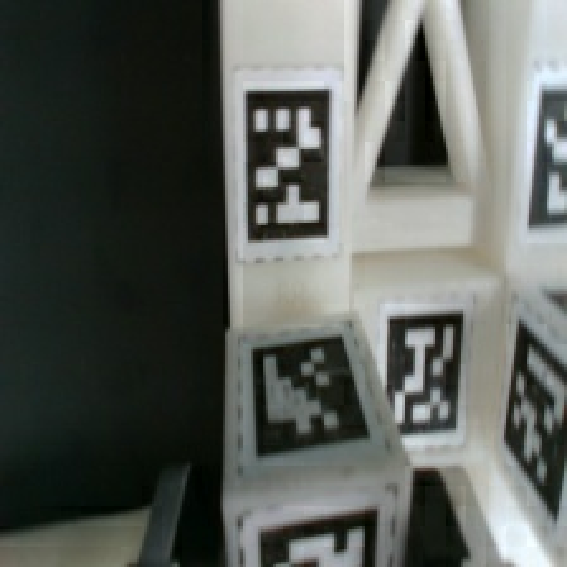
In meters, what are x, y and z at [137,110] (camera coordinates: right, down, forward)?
(-0.069, -0.044, 0.184)

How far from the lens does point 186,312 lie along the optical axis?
204mm

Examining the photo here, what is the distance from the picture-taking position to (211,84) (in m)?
0.186

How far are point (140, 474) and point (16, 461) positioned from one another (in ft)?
0.212

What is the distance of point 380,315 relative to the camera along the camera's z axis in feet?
0.345

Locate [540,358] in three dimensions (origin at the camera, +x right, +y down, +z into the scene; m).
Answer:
(0.059, 0.010, 0.094)

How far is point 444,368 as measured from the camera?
0.109m

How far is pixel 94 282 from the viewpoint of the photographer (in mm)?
197

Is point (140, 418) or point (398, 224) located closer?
point (398, 224)

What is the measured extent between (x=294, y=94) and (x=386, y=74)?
0.026m

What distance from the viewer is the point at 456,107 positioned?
4.19 inches

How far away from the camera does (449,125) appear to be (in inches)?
4.48

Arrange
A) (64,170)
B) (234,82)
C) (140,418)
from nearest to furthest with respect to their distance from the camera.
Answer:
1. (234,82)
2. (64,170)
3. (140,418)

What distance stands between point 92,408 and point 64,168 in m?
0.071

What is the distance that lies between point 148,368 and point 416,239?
14.8cm

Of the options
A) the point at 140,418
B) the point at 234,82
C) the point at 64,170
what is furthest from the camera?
the point at 140,418

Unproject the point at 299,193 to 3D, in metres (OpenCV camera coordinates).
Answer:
(0.003, -0.012, 0.098)

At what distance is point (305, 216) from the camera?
9.9 cm

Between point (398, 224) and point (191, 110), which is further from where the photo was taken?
point (191, 110)

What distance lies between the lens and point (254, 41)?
0.090m

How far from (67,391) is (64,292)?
0.101 ft

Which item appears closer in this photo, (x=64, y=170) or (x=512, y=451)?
(x=512, y=451)
